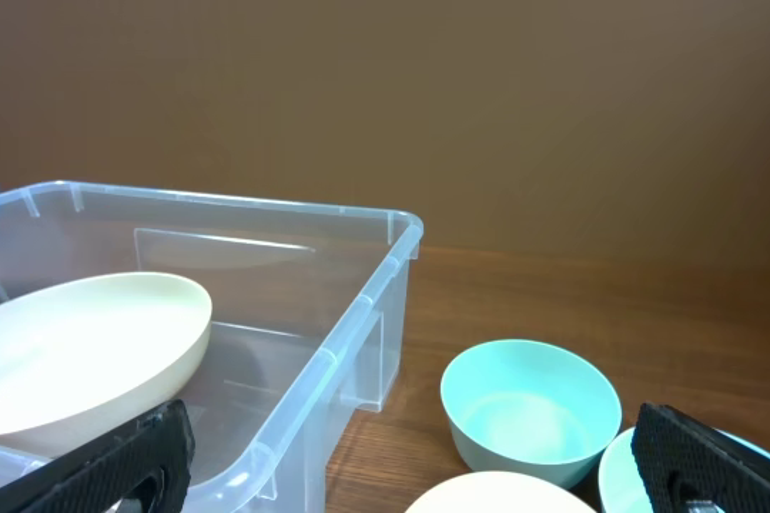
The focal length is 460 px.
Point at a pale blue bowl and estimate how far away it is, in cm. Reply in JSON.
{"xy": [529, 398], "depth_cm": 36.3}
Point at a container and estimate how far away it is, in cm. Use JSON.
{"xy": [301, 264], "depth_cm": 40.7}
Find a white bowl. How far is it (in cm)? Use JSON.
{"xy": [89, 348], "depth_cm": 38.2}
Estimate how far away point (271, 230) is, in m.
0.402
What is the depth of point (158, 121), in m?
0.625
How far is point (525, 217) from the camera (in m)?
0.609
